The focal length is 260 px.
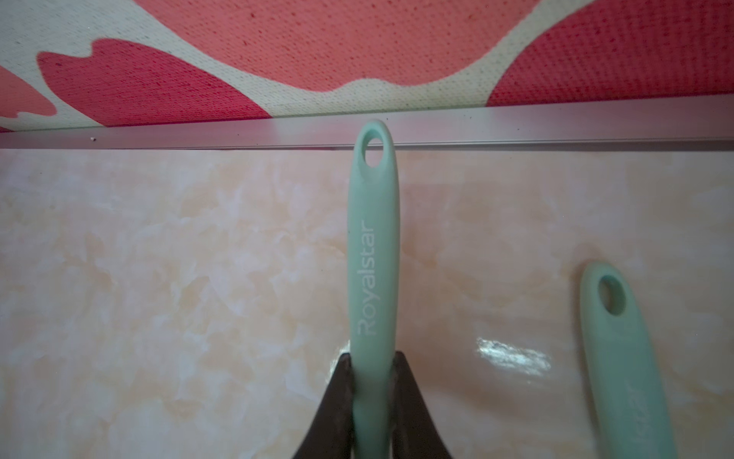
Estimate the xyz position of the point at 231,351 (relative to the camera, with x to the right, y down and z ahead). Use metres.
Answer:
(-0.073, 0.064, 0.136)

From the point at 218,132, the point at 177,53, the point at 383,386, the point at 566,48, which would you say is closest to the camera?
the point at 383,386

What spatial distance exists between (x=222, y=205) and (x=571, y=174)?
18.5 centimetres

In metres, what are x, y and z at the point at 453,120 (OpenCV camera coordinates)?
(0.048, -0.053, 0.146)

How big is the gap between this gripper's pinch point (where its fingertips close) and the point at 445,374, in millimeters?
35

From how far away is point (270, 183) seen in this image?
0.153 m

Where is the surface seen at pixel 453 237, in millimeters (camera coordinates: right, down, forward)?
(39, 7, 119)

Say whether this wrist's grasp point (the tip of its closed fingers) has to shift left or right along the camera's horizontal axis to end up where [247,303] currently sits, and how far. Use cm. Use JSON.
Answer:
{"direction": "left", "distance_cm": 6.7}

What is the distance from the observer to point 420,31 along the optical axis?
0.117m

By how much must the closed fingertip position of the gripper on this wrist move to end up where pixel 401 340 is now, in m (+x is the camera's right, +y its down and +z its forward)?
(0.014, -0.001, 0.020)

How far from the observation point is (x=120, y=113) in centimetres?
21.7

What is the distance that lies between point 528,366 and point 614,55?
0.133 metres

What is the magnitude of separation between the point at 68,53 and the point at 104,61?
0.77 inches

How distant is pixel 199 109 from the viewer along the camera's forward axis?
7.72 inches

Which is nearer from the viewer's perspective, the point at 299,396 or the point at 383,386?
the point at 383,386

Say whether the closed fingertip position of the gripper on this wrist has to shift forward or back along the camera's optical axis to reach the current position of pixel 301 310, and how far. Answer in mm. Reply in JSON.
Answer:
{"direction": "forward", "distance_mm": 35}

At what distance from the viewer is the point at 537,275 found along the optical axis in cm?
10.7

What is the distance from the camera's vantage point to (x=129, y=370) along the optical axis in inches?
5.92

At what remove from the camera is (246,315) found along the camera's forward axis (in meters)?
0.138

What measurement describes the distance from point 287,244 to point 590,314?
0.452ft

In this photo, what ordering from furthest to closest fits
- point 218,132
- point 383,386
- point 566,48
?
1. point 218,132
2. point 566,48
3. point 383,386

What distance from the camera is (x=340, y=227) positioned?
135 mm

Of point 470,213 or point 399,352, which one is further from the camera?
point 470,213

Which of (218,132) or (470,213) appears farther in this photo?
(218,132)

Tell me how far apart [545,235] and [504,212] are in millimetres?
18

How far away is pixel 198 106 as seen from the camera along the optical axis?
0.635ft

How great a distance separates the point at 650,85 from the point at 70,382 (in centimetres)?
36.2
